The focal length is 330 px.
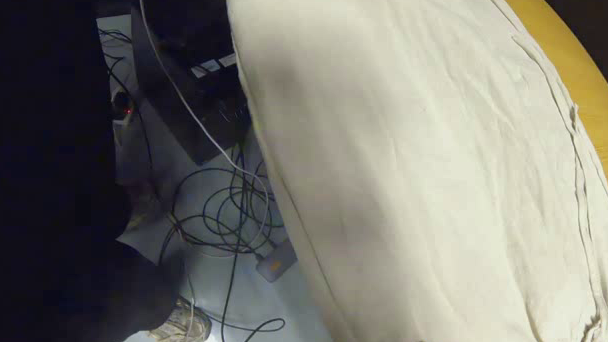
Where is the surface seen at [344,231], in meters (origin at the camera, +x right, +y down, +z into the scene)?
(0.017, 0.030, 0.137)

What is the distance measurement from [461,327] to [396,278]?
51 mm

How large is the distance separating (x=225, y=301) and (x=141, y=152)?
0.562 metres

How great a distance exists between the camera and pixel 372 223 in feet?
0.454

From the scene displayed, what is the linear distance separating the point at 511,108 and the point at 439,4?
0.127m

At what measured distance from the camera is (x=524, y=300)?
14.7 cm

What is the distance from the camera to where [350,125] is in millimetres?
156

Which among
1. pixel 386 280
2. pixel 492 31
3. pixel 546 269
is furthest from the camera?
pixel 492 31

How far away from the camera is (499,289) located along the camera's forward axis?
0.144 meters

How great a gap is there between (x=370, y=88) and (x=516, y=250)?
144mm

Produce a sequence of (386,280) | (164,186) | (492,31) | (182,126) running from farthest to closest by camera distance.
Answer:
(164,186) → (182,126) → (492,31) → (386,280)

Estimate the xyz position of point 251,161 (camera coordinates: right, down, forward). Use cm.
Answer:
(-13.7, -3.0, 82.5)

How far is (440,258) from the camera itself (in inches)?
5.63

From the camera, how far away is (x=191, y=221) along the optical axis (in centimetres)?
83.2

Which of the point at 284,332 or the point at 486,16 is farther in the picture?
the point at 284,332

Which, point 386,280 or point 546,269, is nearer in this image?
point 386,280

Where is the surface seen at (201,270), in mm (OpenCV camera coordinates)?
(-289, 289, 801)

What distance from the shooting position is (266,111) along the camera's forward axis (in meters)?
0.154

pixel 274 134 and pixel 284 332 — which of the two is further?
pixel 284 332

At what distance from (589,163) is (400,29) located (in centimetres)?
25.6

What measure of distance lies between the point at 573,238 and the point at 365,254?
0.192m

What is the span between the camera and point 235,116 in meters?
0.704

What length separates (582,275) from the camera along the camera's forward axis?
17.0cm
